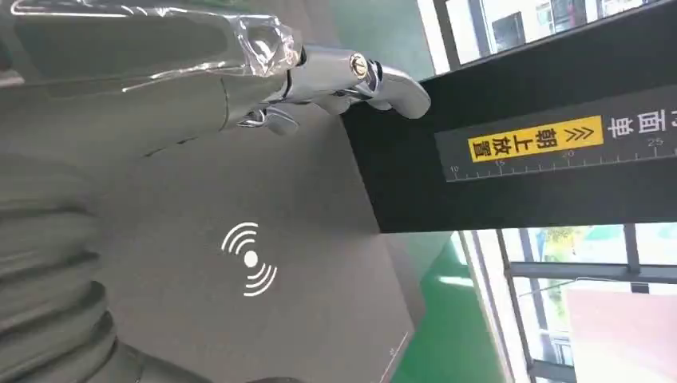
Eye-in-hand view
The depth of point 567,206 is 27.1 cm.
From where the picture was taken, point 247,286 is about 23.7 cm away.
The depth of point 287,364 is 25.4 cm.
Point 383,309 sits 37.9 cm from the camera.
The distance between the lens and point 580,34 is 22.6 cm.
